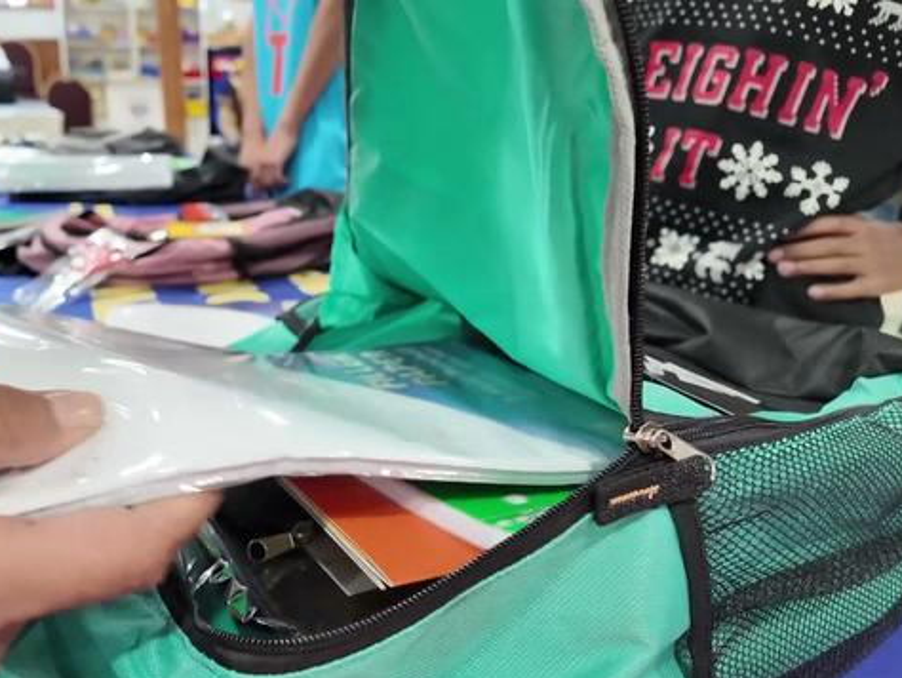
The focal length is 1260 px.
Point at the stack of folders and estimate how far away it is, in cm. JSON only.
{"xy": [419, 522], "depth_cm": 53.4}
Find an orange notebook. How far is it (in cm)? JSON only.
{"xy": [381, 532], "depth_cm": 52.8}
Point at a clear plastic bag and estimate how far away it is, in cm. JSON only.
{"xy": [280, 416], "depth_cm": 53.7}
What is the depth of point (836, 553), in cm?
58.2
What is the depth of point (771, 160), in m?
0.82
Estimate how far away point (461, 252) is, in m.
0.67
